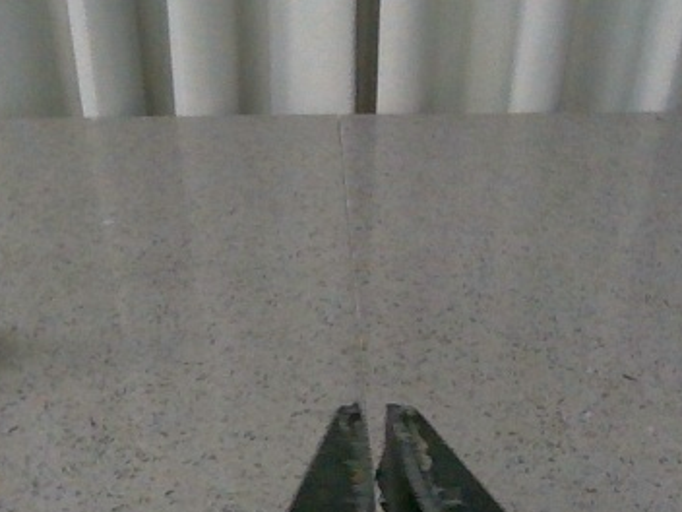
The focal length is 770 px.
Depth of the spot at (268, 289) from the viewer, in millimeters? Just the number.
421
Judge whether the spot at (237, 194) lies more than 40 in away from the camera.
No
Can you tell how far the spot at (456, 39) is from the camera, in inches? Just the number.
26.4
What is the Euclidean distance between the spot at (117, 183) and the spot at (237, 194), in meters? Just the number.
0.089
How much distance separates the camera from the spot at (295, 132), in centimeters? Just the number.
62.2
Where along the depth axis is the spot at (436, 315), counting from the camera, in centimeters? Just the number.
40.5
